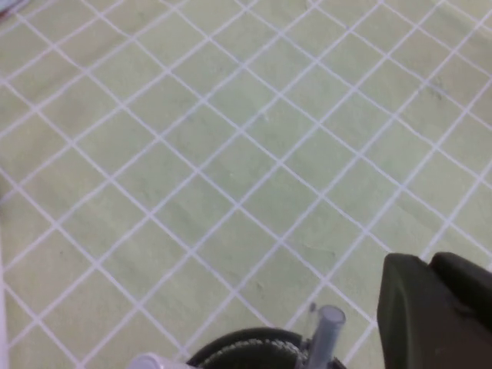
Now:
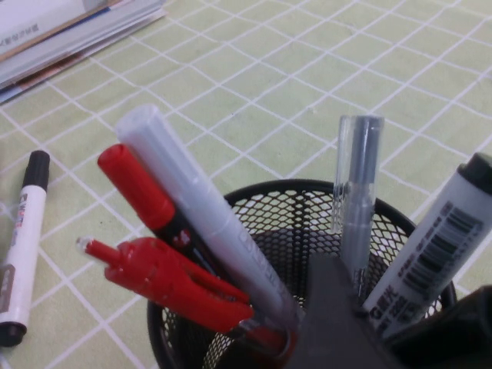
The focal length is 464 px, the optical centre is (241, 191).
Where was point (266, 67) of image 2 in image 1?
[218, 49]
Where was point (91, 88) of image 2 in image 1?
[23, 63]
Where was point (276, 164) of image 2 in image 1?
[229, 185]
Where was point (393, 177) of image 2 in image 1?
[333, 206]
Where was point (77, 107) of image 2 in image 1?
[11, 92]
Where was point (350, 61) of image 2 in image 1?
[303, 49]
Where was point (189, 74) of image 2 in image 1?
[134, 52]
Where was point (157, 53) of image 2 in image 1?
[94, 14]
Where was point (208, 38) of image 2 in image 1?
out of view
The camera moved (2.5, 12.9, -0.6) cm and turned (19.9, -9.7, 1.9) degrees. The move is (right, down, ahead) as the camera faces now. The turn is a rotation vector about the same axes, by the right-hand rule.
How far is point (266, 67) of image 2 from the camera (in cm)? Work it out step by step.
Same point in image 1: (218, 49)
Lens distortion: small
With the camera's turn undone = (218, 49) rotated by (-19.9, 9.7, -1.9) degrees = (295, 214)
Parallax in y = 214 - 67 = 147 px
Pixels from centre = 214 - 191 = 23 px
Depth = (focal length * move down - pixels from centre * move ahead) / parallax = (464 * 12.9 - 23 * (-0.6)) / 147 = (5985.6 - (-13.8)) / 147 = 5999.4 / 147 = 40.8 cm
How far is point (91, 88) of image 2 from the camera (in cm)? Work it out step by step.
Same point in image 1: (23, 63)
Lens distortion: small
With the camera's turn undone = (23, 63) rotated by (-19.9, 9.7, -1.9) degrees = (117, 236)
Parallax in y = 236 - 88 = 148 px
Pixels from centre = 236 - 191 = 45 px
Depth = (focal length * move down - pixels from centre * move ahead) / parallax = (464 * 12.9 - 45 * (-0.6)) / 148 = (5985.6 - (-27)) / 148 = 6012.6 / 148 = 40.6 cm
